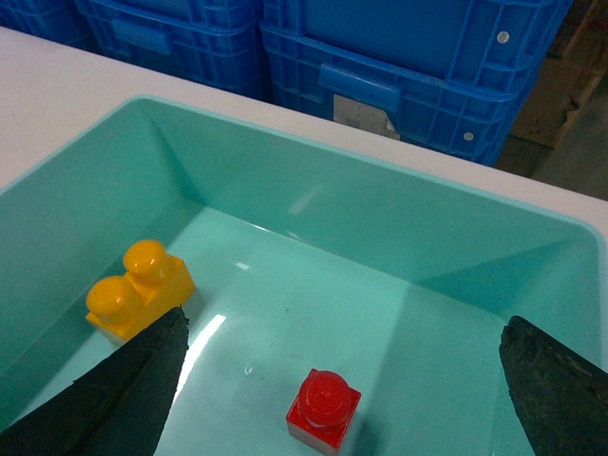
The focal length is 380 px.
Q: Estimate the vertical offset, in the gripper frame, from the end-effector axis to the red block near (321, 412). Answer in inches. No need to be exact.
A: Down by 4 in.
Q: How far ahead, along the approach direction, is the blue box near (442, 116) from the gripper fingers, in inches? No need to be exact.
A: 14 in.
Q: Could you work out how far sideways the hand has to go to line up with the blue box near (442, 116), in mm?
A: Right by 133 mm.
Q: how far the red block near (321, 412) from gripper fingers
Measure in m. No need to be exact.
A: 0.10 m.
